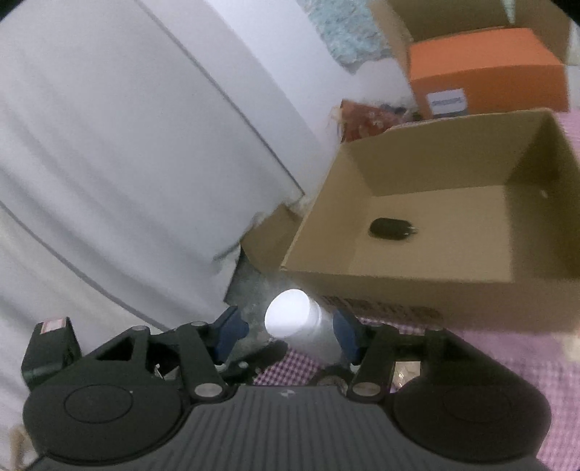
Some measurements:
> In terms of depth, which comes first from the camera: the spot at pixel (335,91) or the spot at pixel (396,284)?
spot at pixel (396,284)
> Checking: how far is the jar at (299,328) from the spot at pixel (335,91)? In meters, please. Number only.
1.200
> what depth is the jar at (299,328) at
In meters, please. Number only.
0.228
